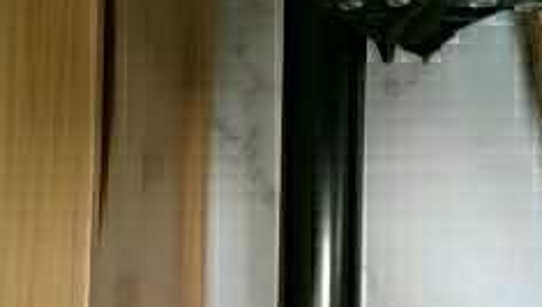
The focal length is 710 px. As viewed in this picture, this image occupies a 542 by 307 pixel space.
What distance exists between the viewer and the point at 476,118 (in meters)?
0.261

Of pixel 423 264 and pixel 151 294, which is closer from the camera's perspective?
pixel 151 294

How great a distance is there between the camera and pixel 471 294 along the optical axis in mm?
258

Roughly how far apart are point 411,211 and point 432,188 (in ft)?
0.037

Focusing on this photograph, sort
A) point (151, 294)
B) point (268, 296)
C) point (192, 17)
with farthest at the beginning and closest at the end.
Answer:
1. point (268, 296)
2. point (192, 17)
3. point (151, 294)

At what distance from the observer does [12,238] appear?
144mm

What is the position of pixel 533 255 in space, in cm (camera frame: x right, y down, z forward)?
(9.4, 3.6, 25.6)

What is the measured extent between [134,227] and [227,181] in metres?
0.094

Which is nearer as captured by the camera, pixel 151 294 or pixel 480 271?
pixel 151 294

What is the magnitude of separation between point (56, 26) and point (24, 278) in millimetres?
51

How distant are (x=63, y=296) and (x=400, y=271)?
0.489 feet

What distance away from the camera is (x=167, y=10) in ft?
0.673

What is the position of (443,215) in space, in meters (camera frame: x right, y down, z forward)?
(0.063, 0.023, 0.261)

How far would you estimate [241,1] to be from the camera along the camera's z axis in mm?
272

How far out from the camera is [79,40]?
14.4cm

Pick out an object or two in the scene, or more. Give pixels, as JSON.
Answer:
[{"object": "long black bar handle", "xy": [319, 261]}]

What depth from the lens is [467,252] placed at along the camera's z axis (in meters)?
0.259

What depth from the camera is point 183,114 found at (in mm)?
230
